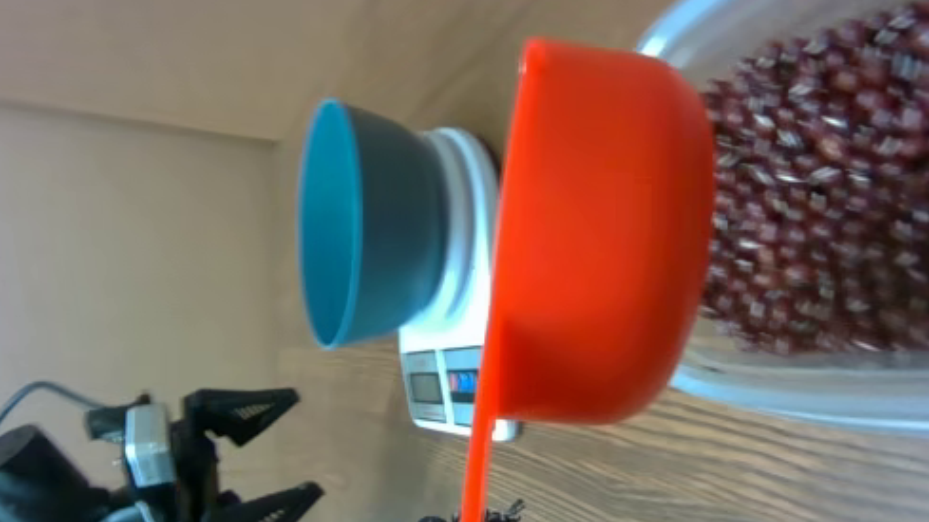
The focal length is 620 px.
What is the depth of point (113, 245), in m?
0.988
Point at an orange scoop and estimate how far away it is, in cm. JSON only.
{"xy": [605, 221], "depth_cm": 9.2}
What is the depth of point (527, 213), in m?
0.092
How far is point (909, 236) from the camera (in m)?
0.154
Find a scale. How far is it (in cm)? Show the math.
Pixel: (443, 331)
Endpoints: (431, 428), (466, 130)
Apparent span = sqrt((466 - 431)^2 + (428 - 130)^2) = 300 px
Actual span ≈ 22.3 cm
Distance = focal length * actual span / apparent span = 620 * 22.3 / 300 = 46.1 cm
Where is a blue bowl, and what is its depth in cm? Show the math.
Pixel: (373, 196)
Endpoints: (372, 114), (372, 336)
Apparent span = 336 - 114 = 222 px
Actual span ≈ 13.7 cm
Distance = focal length * actual span / apparent span = 620 * 13.7 / 222 = 38.3 cm
